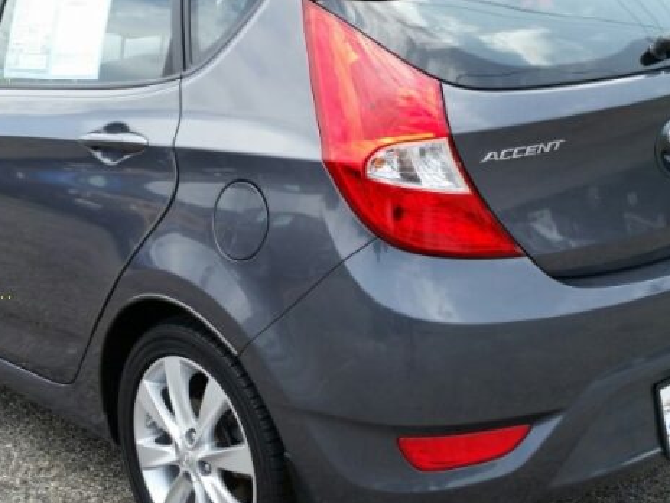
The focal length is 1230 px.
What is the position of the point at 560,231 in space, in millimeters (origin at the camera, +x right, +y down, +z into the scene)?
(470, -41, 2588)

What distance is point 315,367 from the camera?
2555mm

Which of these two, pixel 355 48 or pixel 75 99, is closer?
pixel 355 48

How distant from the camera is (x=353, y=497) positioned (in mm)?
2618

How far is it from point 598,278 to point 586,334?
0.14 m

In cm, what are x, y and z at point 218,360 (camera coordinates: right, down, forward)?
(-26, 24, 275)

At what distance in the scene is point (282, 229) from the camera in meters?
2.58

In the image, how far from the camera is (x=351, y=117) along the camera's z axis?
254 centimetres

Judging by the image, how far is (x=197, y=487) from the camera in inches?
117

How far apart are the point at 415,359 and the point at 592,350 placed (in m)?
0.39

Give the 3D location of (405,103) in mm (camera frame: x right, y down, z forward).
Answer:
(143, -303, 2526)

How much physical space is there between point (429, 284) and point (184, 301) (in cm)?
62

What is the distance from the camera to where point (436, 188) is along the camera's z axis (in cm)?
249

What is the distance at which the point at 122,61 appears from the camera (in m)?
3.13

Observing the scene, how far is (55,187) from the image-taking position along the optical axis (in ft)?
10.3

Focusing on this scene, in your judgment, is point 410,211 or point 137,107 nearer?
point 410,211

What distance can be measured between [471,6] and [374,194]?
1.75 ft

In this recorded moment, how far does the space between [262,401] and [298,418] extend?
11cm

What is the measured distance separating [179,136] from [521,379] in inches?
37.6

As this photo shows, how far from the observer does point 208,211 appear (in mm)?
2733

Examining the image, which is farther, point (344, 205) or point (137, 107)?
point (137, 107)
